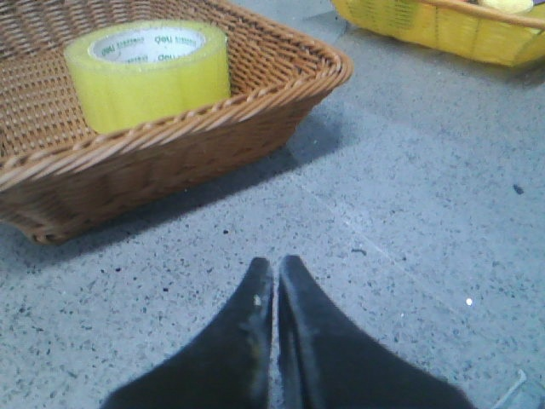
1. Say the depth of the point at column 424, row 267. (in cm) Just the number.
21.5
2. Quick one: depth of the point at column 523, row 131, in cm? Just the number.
31.8
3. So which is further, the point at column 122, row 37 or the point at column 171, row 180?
point at column 122, row 37
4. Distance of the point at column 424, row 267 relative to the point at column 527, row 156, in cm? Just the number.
13.9
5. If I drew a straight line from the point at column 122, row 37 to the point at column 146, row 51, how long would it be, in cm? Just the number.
2.0
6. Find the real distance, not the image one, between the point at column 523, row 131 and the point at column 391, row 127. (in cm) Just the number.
9.6
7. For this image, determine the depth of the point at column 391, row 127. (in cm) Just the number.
32.7
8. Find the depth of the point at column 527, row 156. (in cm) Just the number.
29.1
